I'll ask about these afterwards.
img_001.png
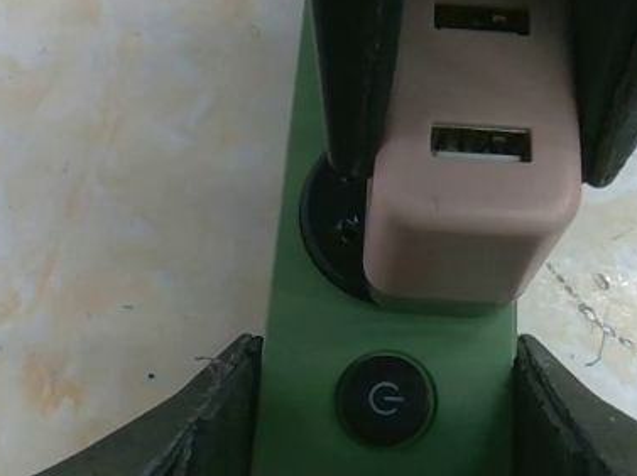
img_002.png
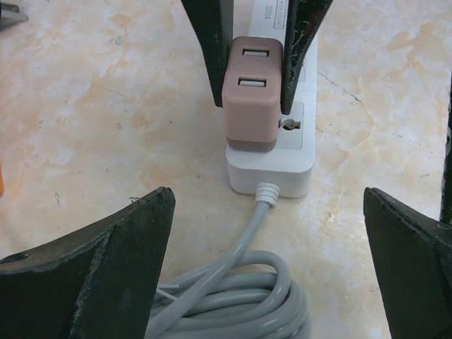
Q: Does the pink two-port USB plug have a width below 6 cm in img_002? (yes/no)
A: yes
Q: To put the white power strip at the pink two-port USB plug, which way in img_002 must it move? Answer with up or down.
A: up
